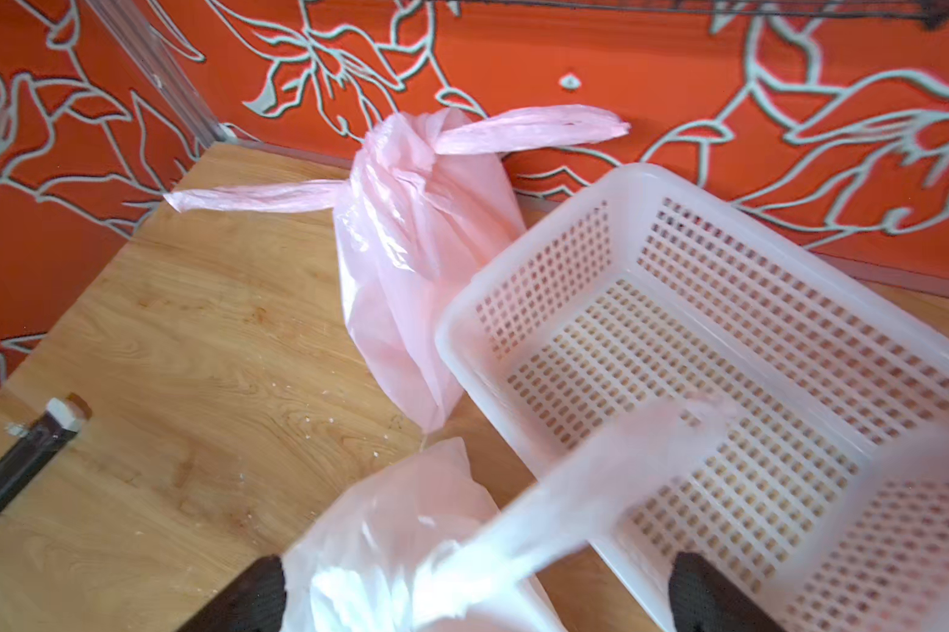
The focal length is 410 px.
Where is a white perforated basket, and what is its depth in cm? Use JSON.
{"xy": [648, 296], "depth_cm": 43.8}
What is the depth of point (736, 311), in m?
0.382
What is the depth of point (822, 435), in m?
0.355
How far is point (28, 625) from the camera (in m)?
0.389
